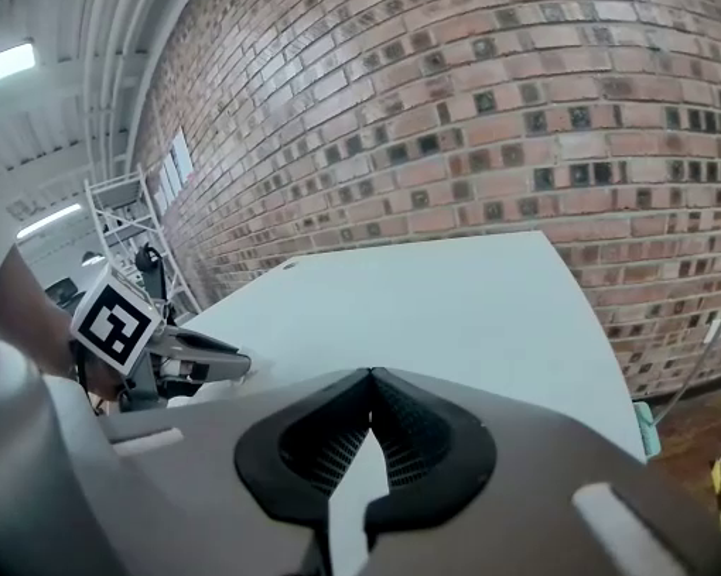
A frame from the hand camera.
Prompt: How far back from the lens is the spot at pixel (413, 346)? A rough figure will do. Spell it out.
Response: two hundred twenty-four millimetres

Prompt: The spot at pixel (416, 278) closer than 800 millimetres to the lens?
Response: yes

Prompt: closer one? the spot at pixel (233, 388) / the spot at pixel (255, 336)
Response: the spot at pixel (233, 388)

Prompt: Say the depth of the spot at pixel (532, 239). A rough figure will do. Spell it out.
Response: three hundred forty-one millimetres

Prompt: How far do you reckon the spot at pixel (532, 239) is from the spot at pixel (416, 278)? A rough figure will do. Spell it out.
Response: two hundred fifty-five millimetres

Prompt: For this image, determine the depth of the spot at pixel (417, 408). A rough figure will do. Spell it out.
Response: seventy-five millimetres

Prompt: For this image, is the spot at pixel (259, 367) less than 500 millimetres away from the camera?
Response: yes

